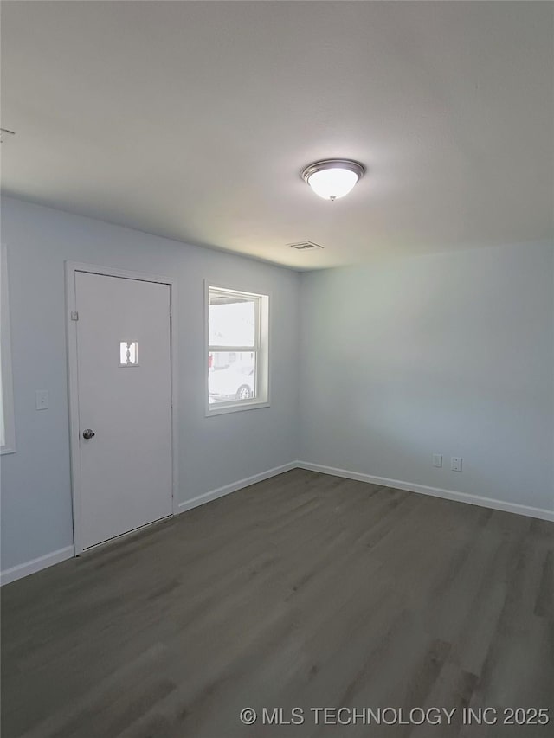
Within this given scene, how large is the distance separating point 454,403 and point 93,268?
11.6 ft

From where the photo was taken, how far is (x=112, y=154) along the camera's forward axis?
80.2 inches

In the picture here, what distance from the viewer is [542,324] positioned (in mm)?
3695

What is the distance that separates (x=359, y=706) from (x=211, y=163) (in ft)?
8.66

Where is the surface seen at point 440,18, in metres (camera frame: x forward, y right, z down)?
(1.19, 0.47, -1.02)

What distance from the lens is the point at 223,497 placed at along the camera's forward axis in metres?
4.27

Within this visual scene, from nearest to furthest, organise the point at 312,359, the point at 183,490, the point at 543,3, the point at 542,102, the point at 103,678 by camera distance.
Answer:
the point at 543,3 < the point at 542,102 < the point at 103,678 < the point at 183,490 < the point at 312,359

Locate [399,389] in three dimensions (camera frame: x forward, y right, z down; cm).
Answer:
(454, 135, 23)

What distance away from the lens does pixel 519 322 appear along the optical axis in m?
3.80

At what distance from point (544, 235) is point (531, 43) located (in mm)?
2659

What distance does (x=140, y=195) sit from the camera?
2604 mm

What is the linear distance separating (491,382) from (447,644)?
2.52m

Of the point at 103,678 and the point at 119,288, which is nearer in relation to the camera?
the point at 103,678

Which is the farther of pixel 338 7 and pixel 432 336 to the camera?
pixel 432 336

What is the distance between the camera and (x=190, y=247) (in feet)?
12.6

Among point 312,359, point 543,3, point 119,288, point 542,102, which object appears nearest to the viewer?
point 543,3

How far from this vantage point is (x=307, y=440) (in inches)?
209

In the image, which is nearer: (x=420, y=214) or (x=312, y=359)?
(x=420, y=214)

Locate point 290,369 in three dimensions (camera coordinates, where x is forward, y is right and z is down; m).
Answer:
(5.18, 0.17, 0.00)

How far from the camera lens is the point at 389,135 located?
184cm

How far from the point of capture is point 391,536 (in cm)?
339

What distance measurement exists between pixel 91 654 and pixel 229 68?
2684 millimetres

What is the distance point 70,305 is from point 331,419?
3.19 m
